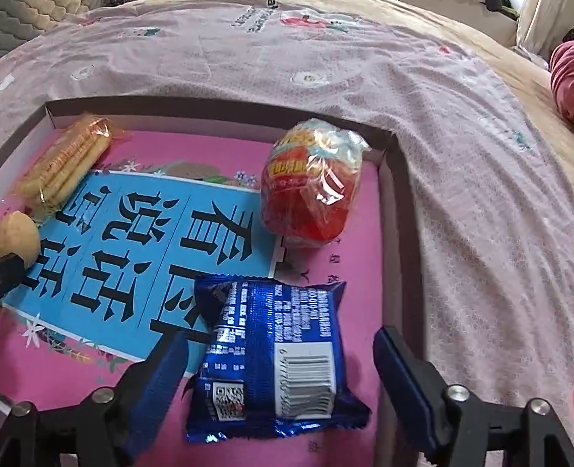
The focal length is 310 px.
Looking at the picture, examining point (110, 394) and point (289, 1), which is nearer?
point (110, 394)

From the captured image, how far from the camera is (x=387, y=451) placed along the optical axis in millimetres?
100

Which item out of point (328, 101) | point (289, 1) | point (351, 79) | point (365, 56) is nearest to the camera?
point (328, 101)

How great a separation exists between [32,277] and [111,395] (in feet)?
0.426

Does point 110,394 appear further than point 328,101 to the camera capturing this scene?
No

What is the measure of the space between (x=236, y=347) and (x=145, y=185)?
0.129 meters

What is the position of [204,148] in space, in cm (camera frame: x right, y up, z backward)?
(-5.8, 6.1, -20.9)

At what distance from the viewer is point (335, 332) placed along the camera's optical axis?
0.116 m

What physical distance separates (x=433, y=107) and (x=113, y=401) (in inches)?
13.33

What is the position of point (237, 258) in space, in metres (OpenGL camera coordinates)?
(-0.026, -0.013, -0.162)

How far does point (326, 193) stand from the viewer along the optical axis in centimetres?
13.5

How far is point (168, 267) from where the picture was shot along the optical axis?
0.504 ft

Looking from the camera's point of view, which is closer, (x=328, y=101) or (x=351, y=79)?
(x=328, y=101)

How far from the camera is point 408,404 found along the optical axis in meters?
0.066

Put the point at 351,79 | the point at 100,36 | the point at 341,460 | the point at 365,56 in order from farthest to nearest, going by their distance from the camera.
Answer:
the point at 100,36
the point at 365,56
the point at 351,79
the point at 341,460

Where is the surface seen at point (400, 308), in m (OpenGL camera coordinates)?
(0.055, -0.036, -0.139)

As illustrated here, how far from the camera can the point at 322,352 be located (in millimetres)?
109

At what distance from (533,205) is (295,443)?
273 mm

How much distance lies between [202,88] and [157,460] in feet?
0.881

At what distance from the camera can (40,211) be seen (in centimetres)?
15.5

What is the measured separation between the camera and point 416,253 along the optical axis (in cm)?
14.2

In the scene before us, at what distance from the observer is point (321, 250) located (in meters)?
0.169

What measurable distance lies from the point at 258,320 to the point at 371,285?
0.226ft
